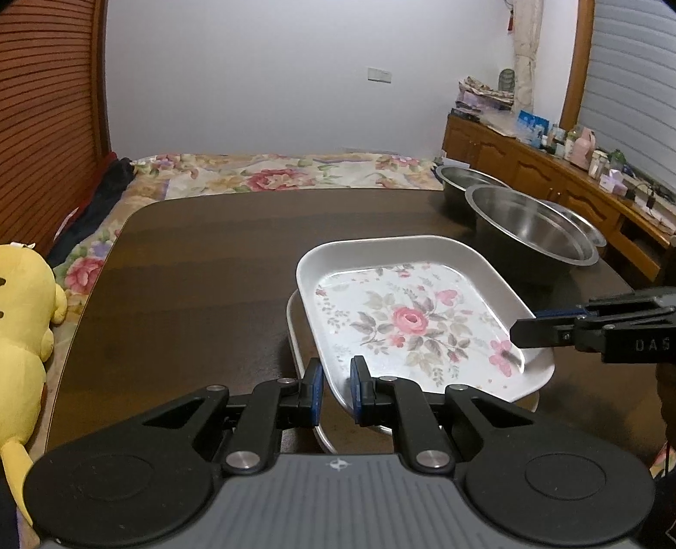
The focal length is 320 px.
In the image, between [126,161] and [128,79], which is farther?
[128,79]

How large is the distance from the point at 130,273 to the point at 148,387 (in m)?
0.14

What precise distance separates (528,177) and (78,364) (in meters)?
1.91

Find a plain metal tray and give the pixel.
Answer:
(294, 333)

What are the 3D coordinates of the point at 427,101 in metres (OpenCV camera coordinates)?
(0.649, -1.282, 2.072)

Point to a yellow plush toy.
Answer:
[17,337]

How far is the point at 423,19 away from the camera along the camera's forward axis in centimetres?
166.3

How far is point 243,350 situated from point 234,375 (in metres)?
0.02

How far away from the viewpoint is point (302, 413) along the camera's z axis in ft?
0.32

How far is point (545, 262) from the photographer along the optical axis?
27.1 centimetres

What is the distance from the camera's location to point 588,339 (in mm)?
135

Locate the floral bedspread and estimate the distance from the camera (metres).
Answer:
(268, 173), 1.229 metres

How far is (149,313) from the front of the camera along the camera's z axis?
229mm

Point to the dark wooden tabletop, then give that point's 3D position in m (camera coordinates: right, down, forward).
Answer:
(199,268), at (-0.128, -0.007, 0.280)

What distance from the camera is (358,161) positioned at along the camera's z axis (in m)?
1.43

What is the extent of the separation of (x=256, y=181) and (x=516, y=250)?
3.408ft

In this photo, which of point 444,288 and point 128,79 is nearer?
point 444,288

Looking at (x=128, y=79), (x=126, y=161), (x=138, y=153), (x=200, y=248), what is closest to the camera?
(x=200, y=248)

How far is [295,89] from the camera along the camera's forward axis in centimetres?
183.8

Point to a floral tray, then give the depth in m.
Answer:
(415, 320), 0.213 m

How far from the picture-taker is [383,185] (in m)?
1.25

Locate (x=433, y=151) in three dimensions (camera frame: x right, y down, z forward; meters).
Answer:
(0.745, -0.976, 2.329)
